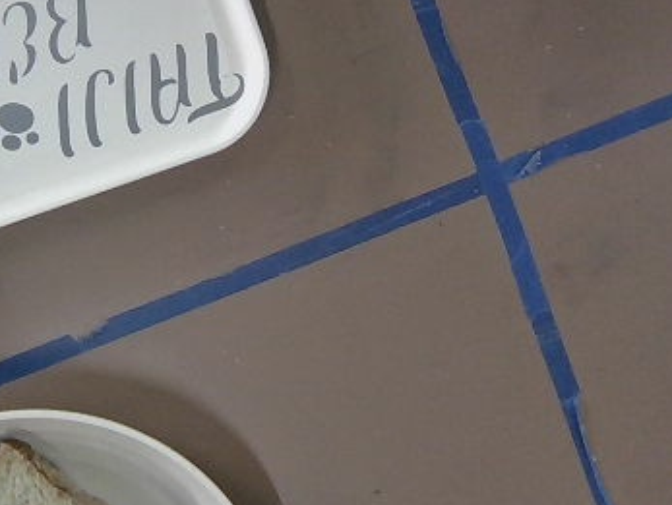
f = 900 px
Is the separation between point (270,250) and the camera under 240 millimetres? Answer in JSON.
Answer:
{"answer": false}
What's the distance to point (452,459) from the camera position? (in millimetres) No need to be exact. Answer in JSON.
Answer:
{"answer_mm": 402}
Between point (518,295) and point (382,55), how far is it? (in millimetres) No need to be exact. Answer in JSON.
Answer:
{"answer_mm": 118}
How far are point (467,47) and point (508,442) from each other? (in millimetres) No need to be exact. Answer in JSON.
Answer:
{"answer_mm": 171}
